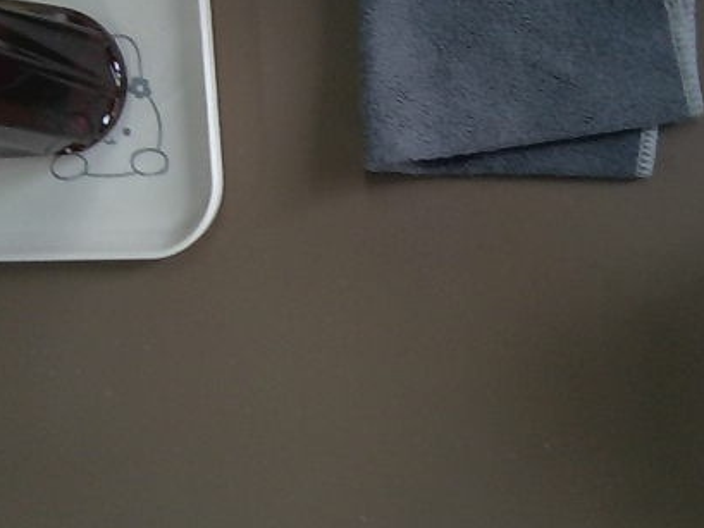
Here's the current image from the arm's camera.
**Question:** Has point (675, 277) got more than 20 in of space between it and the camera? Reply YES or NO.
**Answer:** NO.

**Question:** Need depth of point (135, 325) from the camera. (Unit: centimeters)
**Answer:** 37.8 cm.

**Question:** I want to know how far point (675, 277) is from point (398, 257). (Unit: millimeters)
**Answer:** That's roughly 112 mm.

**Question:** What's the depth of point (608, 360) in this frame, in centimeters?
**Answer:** Point (608, 360) sits about 32.4 cm away.

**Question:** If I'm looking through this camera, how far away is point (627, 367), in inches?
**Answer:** Close to 12.7 in.

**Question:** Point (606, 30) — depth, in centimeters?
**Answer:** Point (606, 30) sits about 28.8 cm away.

